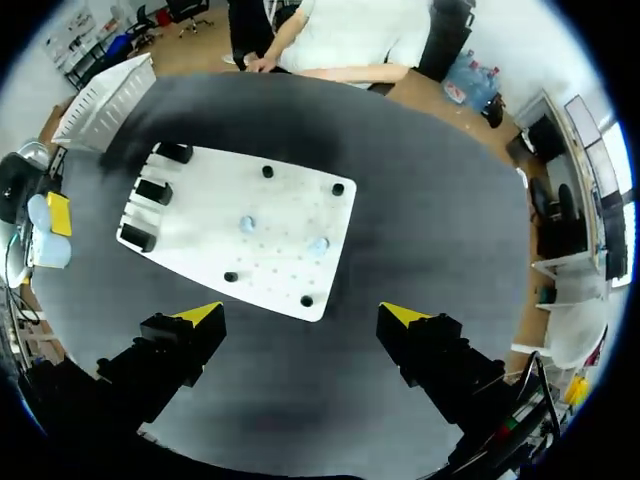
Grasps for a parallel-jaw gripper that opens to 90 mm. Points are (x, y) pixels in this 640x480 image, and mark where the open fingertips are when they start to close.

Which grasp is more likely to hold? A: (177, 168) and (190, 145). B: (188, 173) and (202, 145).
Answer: A

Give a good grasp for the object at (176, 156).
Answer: [[170, 169], [184, 142]]

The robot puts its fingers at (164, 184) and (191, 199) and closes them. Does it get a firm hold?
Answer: Yes

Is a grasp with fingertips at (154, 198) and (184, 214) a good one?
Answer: Yes

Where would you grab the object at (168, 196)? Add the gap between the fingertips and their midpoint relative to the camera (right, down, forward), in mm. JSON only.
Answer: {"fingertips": [[160, 190], [185, 208]], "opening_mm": 53, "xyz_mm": [-163, -41, 214]}

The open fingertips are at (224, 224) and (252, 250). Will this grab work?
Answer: No

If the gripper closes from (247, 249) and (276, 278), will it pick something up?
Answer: No

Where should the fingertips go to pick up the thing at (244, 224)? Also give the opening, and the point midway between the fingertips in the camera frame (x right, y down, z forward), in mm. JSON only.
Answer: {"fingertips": [[232, 209], [267, 242]], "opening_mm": 54, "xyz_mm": [-62, -8, 216]}

